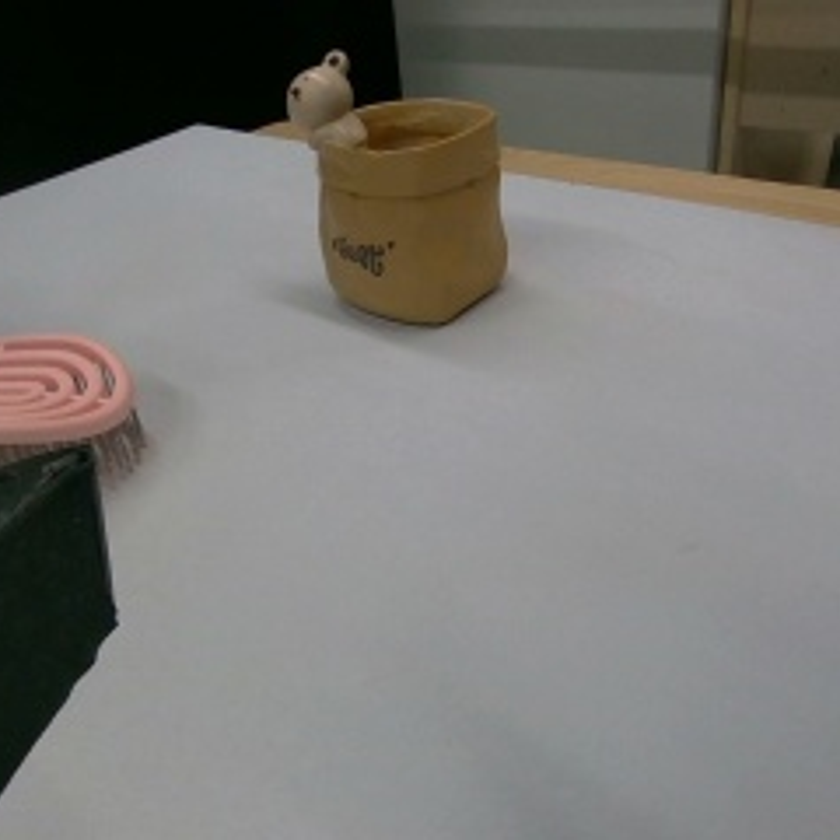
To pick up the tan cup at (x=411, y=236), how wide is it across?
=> Approximately 7.5 centimetres
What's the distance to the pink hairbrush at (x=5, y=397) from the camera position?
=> Approximately 26.6 centimetres
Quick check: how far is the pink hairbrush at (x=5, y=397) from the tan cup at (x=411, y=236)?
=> Approximately 16.1 centimetres
